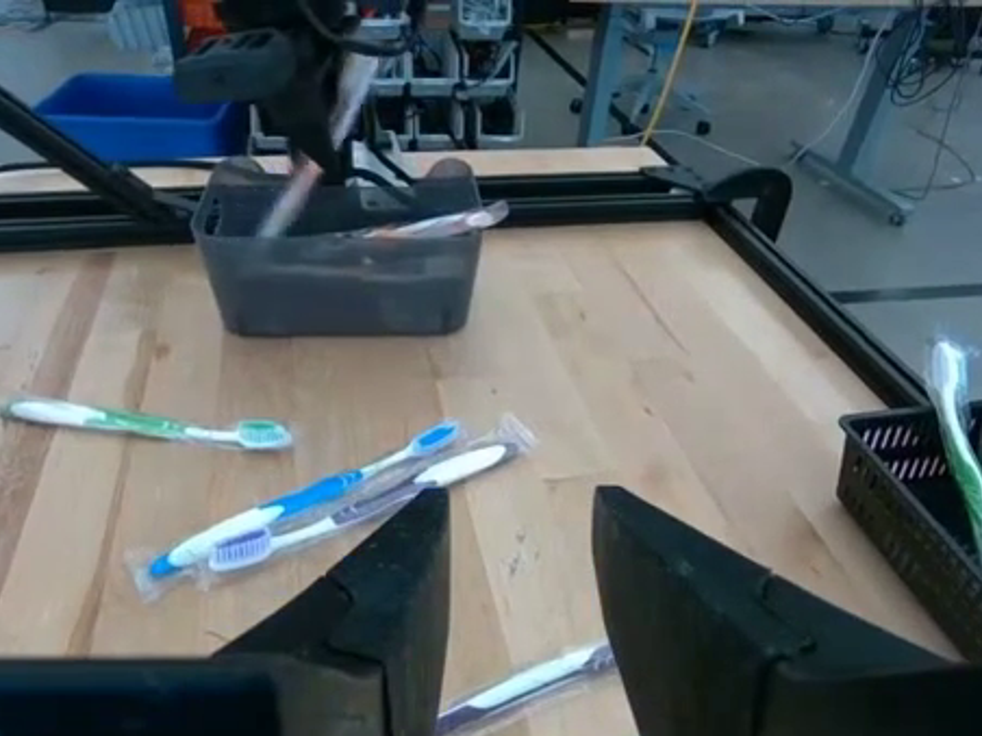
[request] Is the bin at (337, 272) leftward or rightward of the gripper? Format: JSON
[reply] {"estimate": "left"}
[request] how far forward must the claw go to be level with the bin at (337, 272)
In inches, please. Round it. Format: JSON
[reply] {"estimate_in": 15}
